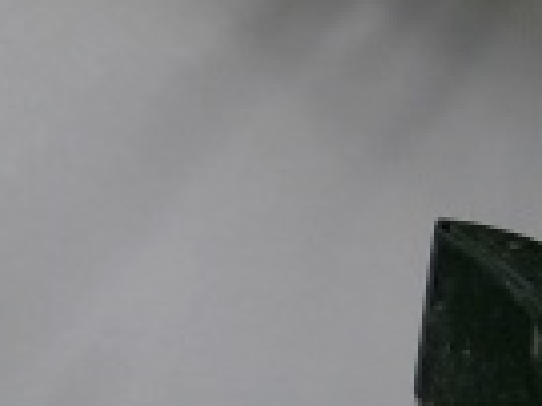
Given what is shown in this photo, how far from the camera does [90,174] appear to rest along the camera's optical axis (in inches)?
8.18

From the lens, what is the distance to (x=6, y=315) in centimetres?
17.8

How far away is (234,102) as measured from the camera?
0.797 ft

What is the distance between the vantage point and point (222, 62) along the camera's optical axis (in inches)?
9.83

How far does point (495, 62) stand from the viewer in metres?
0.306

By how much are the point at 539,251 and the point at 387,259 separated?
134 mm

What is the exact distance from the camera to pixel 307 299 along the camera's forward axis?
0.217m

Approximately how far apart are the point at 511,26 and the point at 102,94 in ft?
0.528

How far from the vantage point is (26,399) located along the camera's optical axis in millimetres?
169

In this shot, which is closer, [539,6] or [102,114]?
[102,114]

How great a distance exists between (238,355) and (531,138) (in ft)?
0.453

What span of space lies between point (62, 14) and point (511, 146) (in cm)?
14.3

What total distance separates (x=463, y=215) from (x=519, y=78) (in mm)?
69

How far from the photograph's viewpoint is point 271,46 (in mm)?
262

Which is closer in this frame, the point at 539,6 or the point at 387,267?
the point at 387,267

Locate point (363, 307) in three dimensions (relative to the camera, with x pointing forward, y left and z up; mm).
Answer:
(224, -22, -26)

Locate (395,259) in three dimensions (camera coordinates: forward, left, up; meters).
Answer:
(0.238, -0.031, -0.015)

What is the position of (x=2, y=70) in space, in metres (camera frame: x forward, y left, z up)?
(0.213, 0.068, 0.034)

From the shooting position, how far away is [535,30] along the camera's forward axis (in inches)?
12.83

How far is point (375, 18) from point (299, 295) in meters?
0.113
